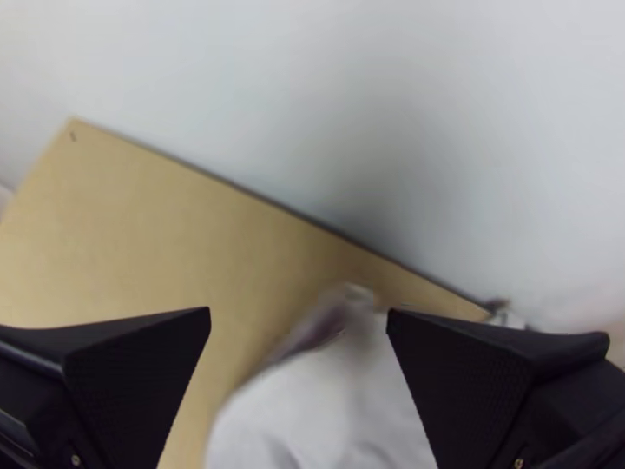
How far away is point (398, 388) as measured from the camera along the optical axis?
1.060ft

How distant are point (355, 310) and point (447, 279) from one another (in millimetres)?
233

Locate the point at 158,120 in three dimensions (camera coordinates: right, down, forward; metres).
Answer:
(-0.163, -0.123, 0.273)

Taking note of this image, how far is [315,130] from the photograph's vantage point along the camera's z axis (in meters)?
0.27

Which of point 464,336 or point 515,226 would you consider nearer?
point 464,336

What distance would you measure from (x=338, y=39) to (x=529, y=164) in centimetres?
23.1

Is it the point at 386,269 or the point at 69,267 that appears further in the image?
the point at 386,269

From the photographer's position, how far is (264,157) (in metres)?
0.31

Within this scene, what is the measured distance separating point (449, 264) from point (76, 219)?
504mm

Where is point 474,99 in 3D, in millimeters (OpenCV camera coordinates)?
(139, -115, 211)

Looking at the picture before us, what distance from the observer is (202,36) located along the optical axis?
19.3 cm

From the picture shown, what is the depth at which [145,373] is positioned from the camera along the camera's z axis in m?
0.06

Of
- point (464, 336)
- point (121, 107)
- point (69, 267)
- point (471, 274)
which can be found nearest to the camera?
point (464, 336)

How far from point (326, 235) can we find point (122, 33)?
0.32 metres

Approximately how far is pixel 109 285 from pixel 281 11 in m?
0.27

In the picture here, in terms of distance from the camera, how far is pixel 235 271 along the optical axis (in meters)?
0.29

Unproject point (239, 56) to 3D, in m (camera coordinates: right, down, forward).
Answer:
(-0.059, -0.147, 0.211)

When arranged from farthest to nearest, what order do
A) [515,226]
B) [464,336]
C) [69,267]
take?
[515,226]
[69,267]
[464,336]

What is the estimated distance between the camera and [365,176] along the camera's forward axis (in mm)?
317

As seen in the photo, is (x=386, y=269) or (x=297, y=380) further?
(x=386, y=269)

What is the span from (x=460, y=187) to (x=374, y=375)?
236 millimetres

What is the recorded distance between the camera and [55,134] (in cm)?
28.7

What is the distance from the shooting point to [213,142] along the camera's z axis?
298 mm
